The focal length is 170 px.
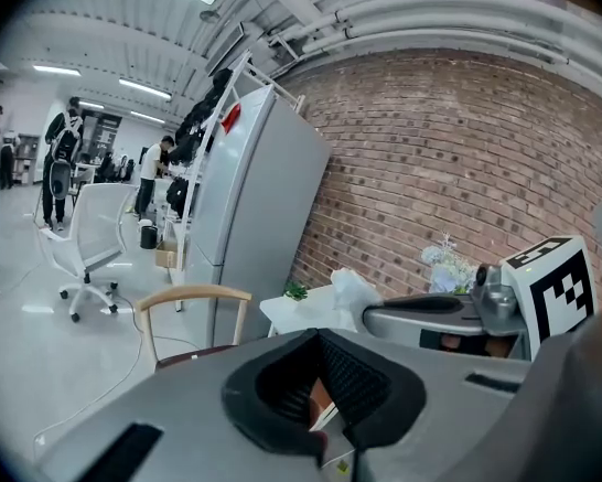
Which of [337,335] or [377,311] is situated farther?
[377,311]

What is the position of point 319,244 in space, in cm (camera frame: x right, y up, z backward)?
(12.0, -2.1, -109.3)

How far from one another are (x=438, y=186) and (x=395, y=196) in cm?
22.7

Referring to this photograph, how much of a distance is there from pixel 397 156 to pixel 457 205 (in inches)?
16.49

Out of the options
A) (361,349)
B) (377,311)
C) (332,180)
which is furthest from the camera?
(332,180)

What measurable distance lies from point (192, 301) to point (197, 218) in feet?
1.75

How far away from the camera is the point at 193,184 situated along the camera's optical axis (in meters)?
0.98

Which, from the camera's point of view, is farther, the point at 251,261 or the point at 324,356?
the point at 251,261

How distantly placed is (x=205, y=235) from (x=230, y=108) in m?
0.74

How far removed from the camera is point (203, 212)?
86.4 cm

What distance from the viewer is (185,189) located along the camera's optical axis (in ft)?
3.24

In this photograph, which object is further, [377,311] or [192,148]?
[192,148]

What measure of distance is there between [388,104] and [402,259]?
0.99 m

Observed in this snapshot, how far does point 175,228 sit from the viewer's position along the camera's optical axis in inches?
48.48

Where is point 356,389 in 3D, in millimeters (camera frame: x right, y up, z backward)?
(26, -73, -61)

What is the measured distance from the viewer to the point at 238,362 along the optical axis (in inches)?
2.59

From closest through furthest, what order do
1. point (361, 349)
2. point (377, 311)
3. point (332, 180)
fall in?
point (361, 349) < point (377, 311) < point (332, 180)

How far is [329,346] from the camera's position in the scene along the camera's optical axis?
8.6cm

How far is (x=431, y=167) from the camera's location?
67.2 cm

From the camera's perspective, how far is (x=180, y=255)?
3.468 ft

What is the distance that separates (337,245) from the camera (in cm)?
100.0

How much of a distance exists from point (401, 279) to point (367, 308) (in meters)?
0.76

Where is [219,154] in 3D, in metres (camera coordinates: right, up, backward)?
(-0.435, 0.457, -0.800)
